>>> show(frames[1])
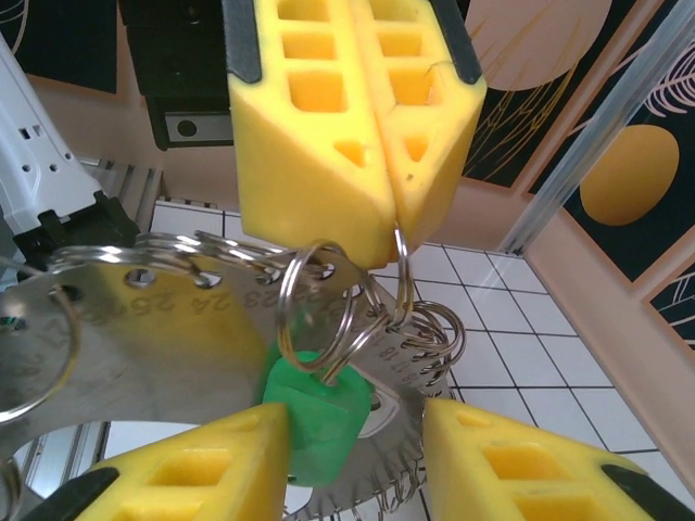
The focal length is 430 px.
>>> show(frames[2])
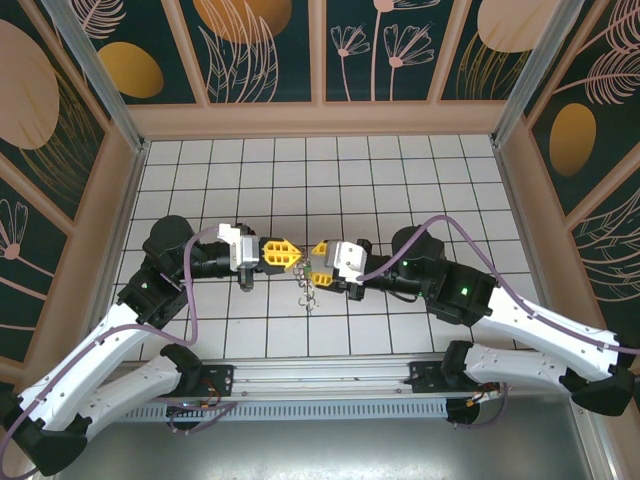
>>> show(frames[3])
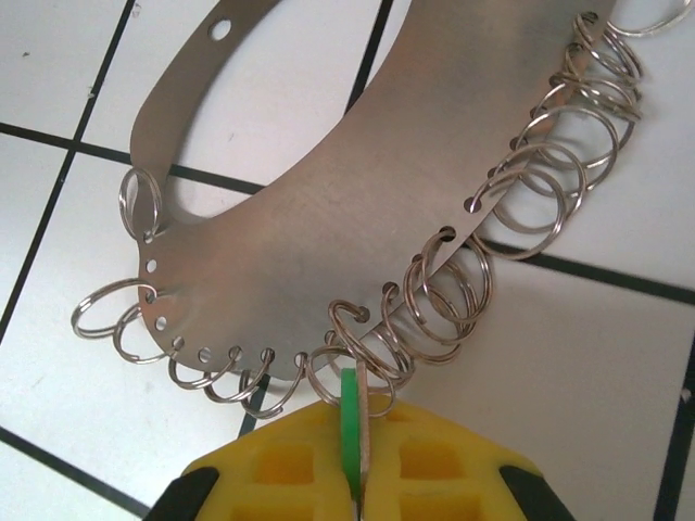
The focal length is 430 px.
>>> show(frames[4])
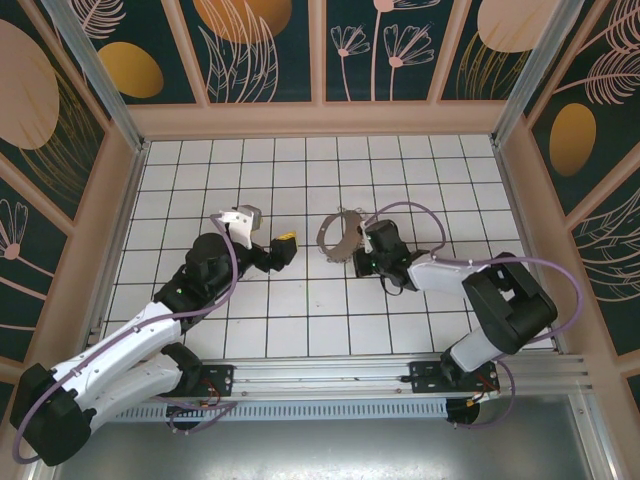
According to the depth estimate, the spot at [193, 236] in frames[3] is 13.6 cm from the camera.
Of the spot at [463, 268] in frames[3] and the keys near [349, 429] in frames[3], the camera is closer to the keys near [349, 429] in frames[3].
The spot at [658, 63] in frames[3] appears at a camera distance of 11.0 cm.
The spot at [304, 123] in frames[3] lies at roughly 13.3 cm from the camera.
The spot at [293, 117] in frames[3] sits 13.4 cm from the camera.
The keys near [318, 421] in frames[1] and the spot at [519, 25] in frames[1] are 72.7 cm apart.
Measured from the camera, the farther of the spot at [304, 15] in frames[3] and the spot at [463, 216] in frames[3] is the spot at [304, 15] in frames[3].
